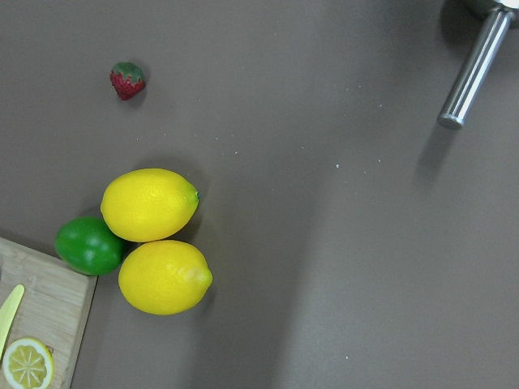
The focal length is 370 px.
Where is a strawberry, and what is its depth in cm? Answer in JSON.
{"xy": [126, 77], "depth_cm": 36.0}
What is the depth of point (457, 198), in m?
0.33
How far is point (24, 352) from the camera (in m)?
0.39
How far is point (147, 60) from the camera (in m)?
0.39
